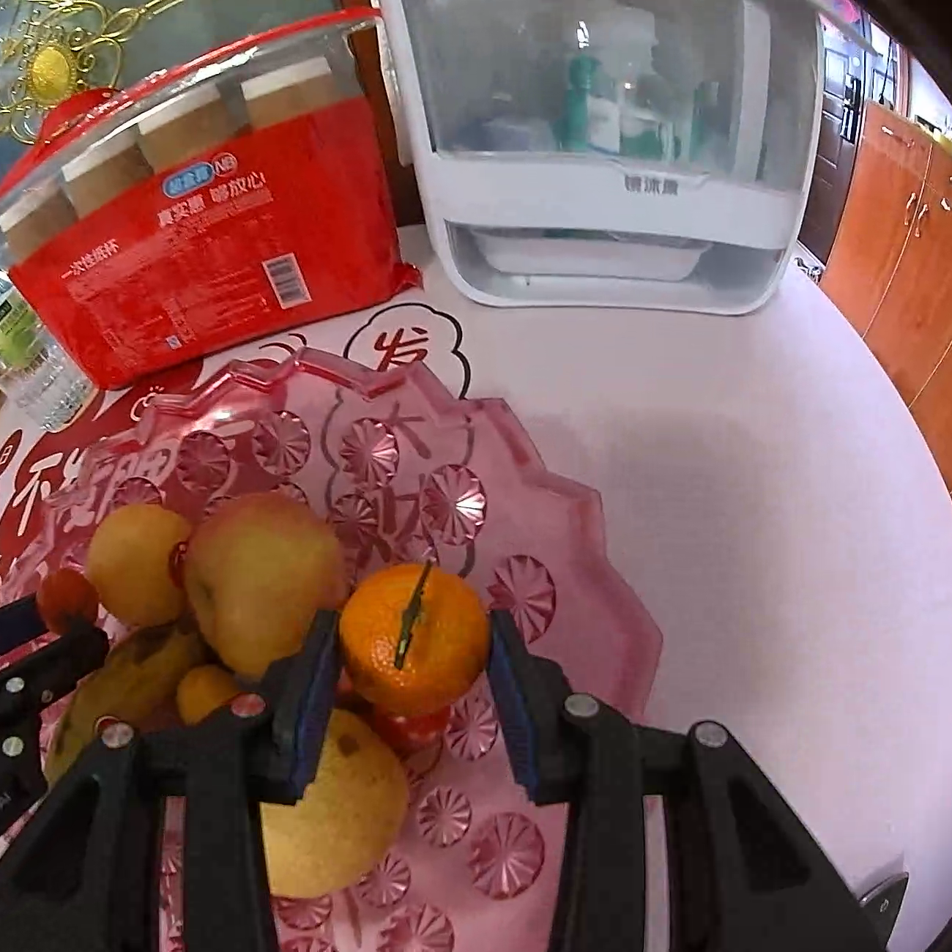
Someone directly behind the camera, looking where it looks, wants to face the banana. Should they turn right or left?

left

Seen from behind a backlit sign showing this photo, does the banana appear to the left or right of the bright orange mandarin @ [445, 659]?

right

Which side of the photo is the package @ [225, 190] on, right or left?

left

Would nudging the bright orange mandarin @ [445, 659] rightward in the camera's view give it more room from the package?

yes

If this picture were rotated 90 degrees clockwise, which of the package or the banana would be further left?

the banana

